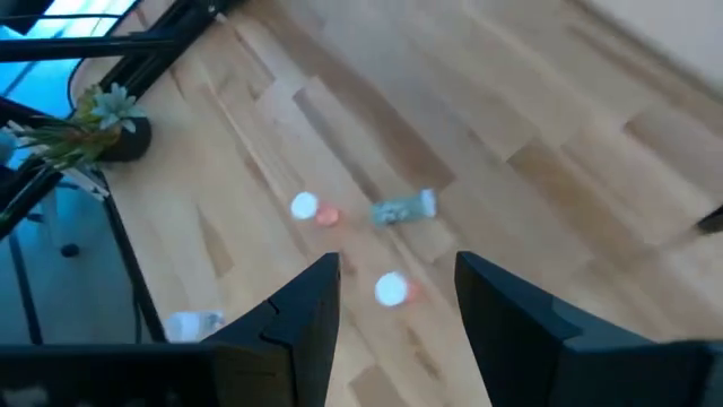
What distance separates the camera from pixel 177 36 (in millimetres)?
553

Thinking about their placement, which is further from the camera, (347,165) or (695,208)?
(347,165)

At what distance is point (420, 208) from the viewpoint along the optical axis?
365mm

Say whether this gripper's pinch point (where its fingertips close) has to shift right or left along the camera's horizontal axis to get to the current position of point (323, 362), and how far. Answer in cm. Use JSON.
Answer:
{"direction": "left", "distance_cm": 2.1}

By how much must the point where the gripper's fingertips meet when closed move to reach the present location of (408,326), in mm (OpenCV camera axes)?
(27, 101, 251)

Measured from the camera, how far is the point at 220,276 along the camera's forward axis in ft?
1.484

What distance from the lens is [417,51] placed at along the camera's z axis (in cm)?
42.2

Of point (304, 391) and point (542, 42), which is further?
point (542, 42)

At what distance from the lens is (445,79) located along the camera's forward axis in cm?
40.2

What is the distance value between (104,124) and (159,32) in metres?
0.178

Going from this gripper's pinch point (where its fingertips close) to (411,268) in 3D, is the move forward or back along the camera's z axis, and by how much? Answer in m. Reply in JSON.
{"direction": "forward", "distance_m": 0.262}

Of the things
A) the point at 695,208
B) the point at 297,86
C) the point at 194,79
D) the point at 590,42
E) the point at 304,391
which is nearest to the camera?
the point at 304,391

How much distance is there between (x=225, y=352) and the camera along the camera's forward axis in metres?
0.037

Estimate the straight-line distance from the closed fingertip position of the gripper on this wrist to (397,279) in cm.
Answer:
20.9

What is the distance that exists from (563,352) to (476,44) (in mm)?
404

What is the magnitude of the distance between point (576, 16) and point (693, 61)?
4.33 inches

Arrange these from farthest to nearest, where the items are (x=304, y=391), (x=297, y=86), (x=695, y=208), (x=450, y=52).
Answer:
(x=297, y=86) > (x=450, y=52) > (x=695, y=208) > (x=304, y=391)

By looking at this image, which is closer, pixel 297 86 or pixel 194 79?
pixel 297 86

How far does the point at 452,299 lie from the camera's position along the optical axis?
0.352 metres

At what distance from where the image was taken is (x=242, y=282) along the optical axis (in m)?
0.439

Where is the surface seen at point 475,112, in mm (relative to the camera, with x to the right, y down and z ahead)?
(110, -97, 383)

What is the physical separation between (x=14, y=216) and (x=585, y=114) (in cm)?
86.5

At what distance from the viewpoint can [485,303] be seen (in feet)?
0.280

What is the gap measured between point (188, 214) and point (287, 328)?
49.0 centimetres

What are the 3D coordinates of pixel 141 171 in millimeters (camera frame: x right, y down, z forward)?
(-344, -51, 546)

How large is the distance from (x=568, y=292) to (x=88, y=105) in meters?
0.610

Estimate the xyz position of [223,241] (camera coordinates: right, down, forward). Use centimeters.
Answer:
(-18.7, 4.6, 46.3)
